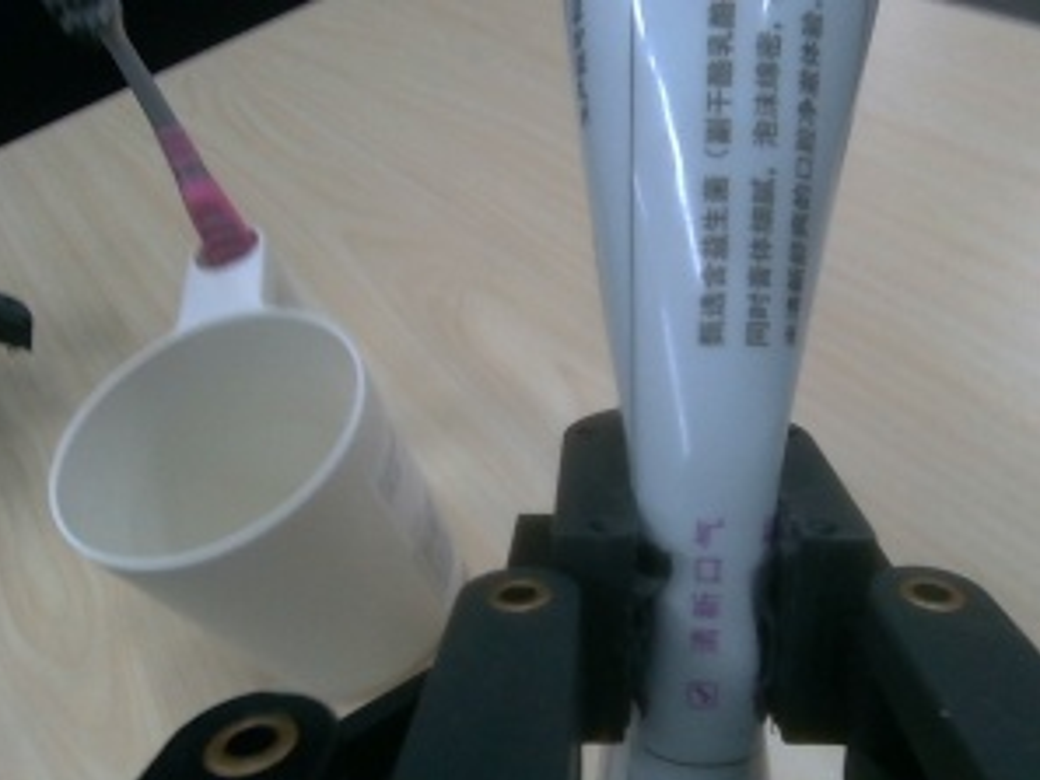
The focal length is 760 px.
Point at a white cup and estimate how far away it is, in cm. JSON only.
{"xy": [239, 494], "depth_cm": 23.0}
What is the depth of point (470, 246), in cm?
36.3
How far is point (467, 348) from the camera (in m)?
0.322
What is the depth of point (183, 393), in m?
0.205
